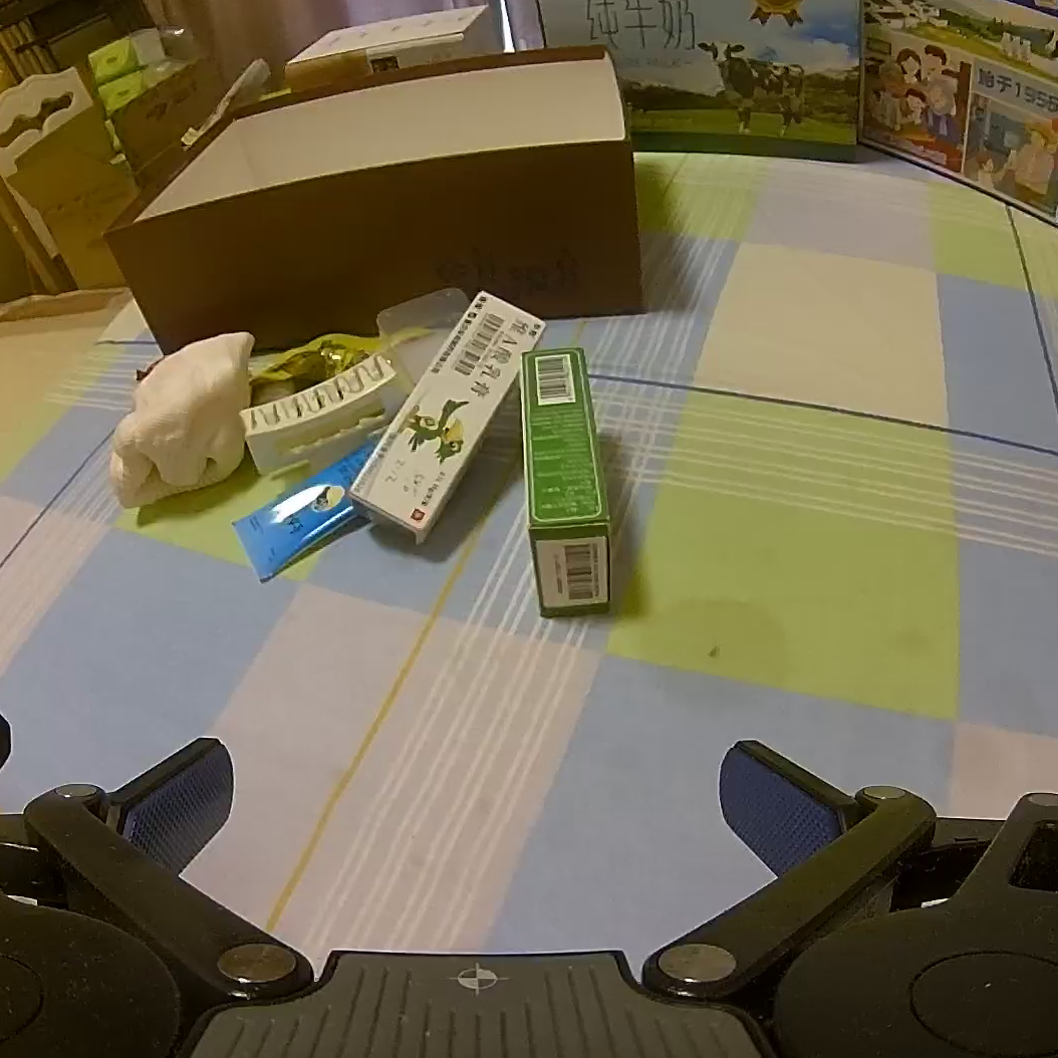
The true width of the green box at (569,513) is 3 centimeters.
By my estimate, the white carton at (425,450) is 34 centimeters from the camera.
The span of the white carton at (425,450) from edge to edge is 4 centimeters.
The camera sees the white cloth at (179,441) at a depth of 37 centimeters.
From the viewpoint of this photo, the brown cardboard box at (318,210) is 40 centimeters away.
